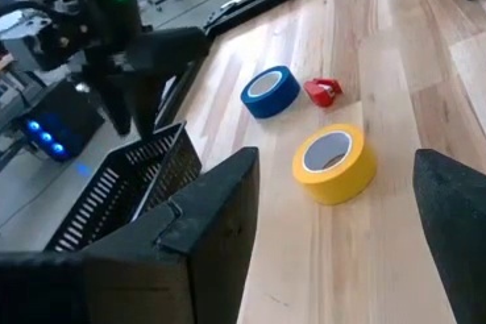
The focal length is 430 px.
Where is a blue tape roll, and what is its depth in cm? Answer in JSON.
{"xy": [271, 90], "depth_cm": 44.8}
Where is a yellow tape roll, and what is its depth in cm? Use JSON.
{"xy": [333, 169], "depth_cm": 30.2}
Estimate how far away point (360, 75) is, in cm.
43.0
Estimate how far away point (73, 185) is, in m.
2.98
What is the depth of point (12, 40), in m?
0.32
